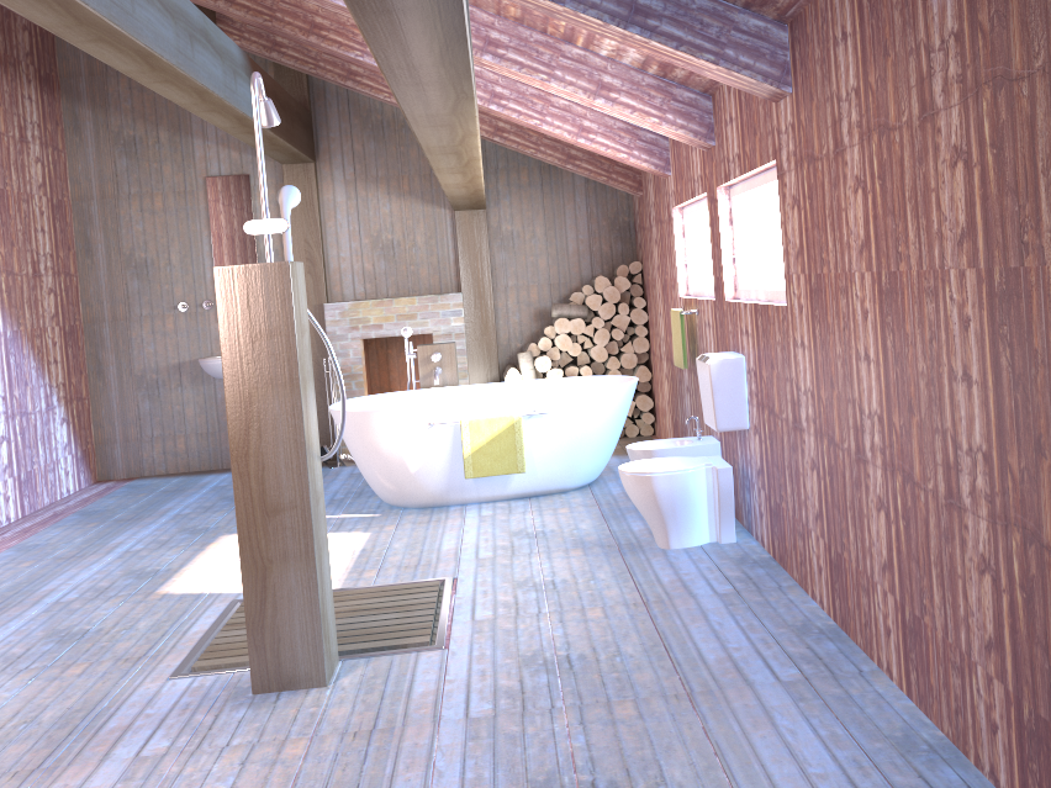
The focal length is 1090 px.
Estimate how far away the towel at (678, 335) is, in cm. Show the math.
Edges: (678, 308), (682, 369)
Physical size ≈ 37.7 cm
Size in the image = sqrt((682 - 678)^2 + (369 - 308)^2) = 61 px
Depth = focal length * physical size / size in the image = 1090 * 37.7 / 61 = 673.7 cm
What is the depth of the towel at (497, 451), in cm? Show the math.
Edges: (462, 447), (523, 447)
Physical size ≈ 36.6 cm
Size in the image = 523 - 462 = 61 px
Depth = focal length * physical size / size in the image = 1090 * 36.6 / 61 = 654.0 cm
